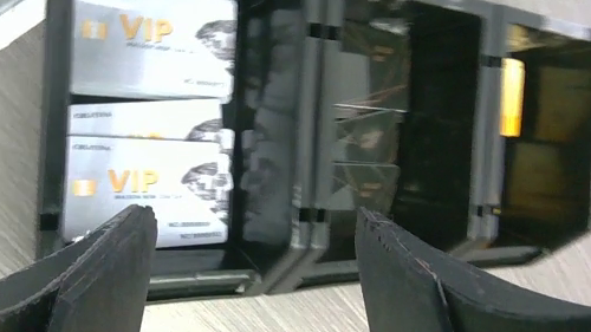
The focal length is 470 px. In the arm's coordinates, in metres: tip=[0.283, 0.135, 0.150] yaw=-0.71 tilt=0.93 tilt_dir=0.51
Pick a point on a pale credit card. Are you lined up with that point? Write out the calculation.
Pale credit card: pixel (194, 119)
Where the gripper would land, going straight down: (163, 186)
Error right in the picture ≈ 0.018 m
Error up in the picture ≈ 0.038 m
Picture right, in the arm's axes = (cos(yaw), sin(yaw)) = (cos(-0.71), sin(-0.71)) = (0.758, -0.652)
Picture up, in the arm's axes = (-sin(yaw), cos(yaw)) = (0.652, 0.758)
Move = error right · picture right + error up · picture up = 0.018 · (0.758, -0.652) + 0.038 · (0.652, 0.758) = (0.038, 0.017) m
Target = tip + move = (0.283, 0.135) + (0.038, 0.017) = (0.321, 0.152) m
Distance to move = √(0.038² + 0.017²) = 0.042 m
Lined up (within 0.02 m)? 0.042 ≥ 0.02, so no
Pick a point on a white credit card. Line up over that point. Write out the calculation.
White credit card: pixel (147, 43)
Where the gripper would land, going straight down: (163, 186)
Error right in the picture ≈ -0.011 m
Error up in the picture ≈ 0.077 m
Picture right, in the arm's axes = (cos(yaw), sin(yaw)) = (cos(-0.71), sin(-0.71)) = (0.758, -0.652)
Picture up, in the arm's axes = (-sin(yaw), cos(yaw)) = (0.652, 0.758)
Move = error right · picture right + error up · picture up = -0.011 · (0.758, -0.652) + 0.077 · (0.652, 0.758) = (0.042, 0.066) m
Target = tip + move = (0.283, 0.135) + (0.042, 0.066) = (0.325, 0.201) m
Distance to move = √(0.042² + 0.066²) = 0.078 m
Already lined up (within 0.02 m)? 0.078 ≥ 0.02, so no
